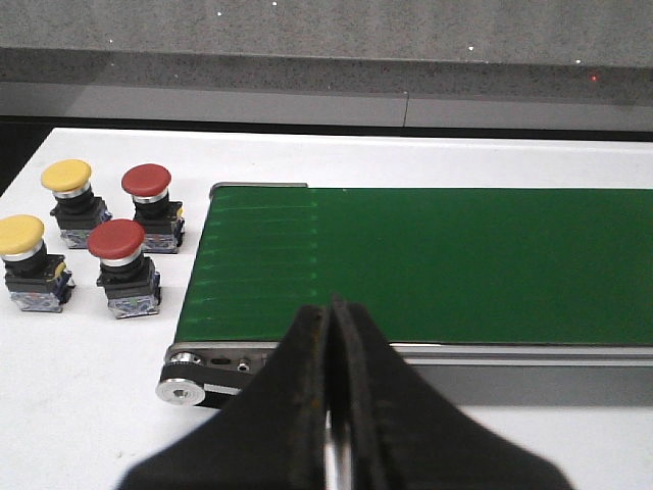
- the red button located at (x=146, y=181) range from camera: 401 millimetres
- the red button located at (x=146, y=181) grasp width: 38 millimetres
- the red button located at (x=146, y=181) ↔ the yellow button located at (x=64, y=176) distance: 65 millimetres
